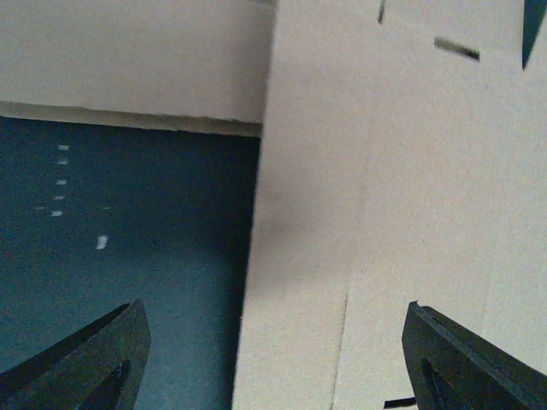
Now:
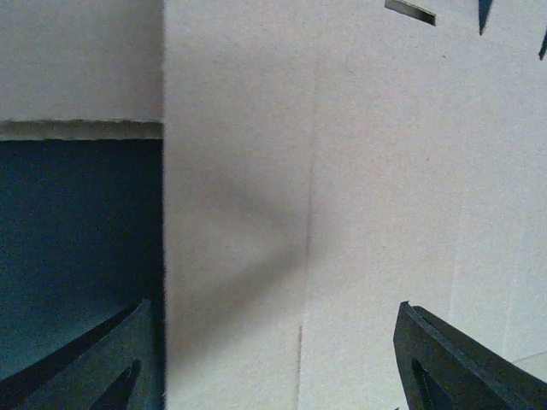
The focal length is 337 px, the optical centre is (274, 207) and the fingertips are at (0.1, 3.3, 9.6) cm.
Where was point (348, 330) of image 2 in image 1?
[387, 307]
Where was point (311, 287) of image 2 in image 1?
[358, 262]
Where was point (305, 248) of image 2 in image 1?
[355, 229]
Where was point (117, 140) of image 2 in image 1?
[224, 135]
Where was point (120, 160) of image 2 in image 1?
[223, 148]
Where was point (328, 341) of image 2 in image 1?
[369, 312]
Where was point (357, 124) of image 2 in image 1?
[406, 135]
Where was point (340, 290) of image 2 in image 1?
[382, 270]
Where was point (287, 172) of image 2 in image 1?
[346, 167]
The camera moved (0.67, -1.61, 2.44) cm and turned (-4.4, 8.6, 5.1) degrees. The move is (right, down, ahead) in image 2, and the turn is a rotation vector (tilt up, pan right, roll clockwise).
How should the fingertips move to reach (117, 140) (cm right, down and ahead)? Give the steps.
In image 1: (224, 135)
Lens distortion: small
Without the rotation = (224, 135) rotated by (4.4, -8.6, -5.1) degrees = (161, 112)
Shift in x = 161 - 117 = 44 px
Pixels from centre = 161 - 274 = -113 px
Depth = (focal length · move right - pixels from centre · move ahead) / shift = (337 · 0.67 - (-113) · 2.44) / 44 = (225.79 - (-275.72)) / 44 = 501.51 / 44 = 11.4 cm
Right of the camera = (x - centre x) · depth / focal length = (117 - 274) · 11.4 / 337 = -5.3 cm
Down from the camera = (y - centre y) · depth / focal length = (140 - 207) · 11.4 / 337 = -2.3 cm
Offset = (right, down, depth) - fingertips = (-5.3, -2.3, 11.4) - (0.1, 3.3, 9.6) = (-5.4, -5.6, 1.8) cm
Would the fingertips close on that exact spot? no
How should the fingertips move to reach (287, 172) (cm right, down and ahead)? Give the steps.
In image 1: (346, 167)
Lens distortion: small
Without the rotation = (346, 167) rotated by (4.4, -8.6, -5.1) degrees = (290, 138)
Shift in y = 138 - 172 = -34 px
Pixels from centre = 138 - 207 = -69 px
Depth = (focal length · move down - pixels from centre · move ahead) / shift = (337 · (-1.61) - (-69) · 2.44) / (-34) = (-542.57 - (-168.36)) / (-34) = -374.21 / (-34) = 11.0 cm
Right of the camera = (x - centre x) · depth / focal length = (287 - 274) · 11.0 / 337 = 0.4 cm
Down from the camera = (y - centre y) · depth / focal length = (172 - 207) · 11.0 / 337 = -1.1 cm
Offset = (right, down, depth) - fingertips = (0.4, -1.1, 11.0) - (0.1, 3.3, 9.6) = (0.3, -4.4, 1.4) cm
Would the fingertips close on that exact spot? no
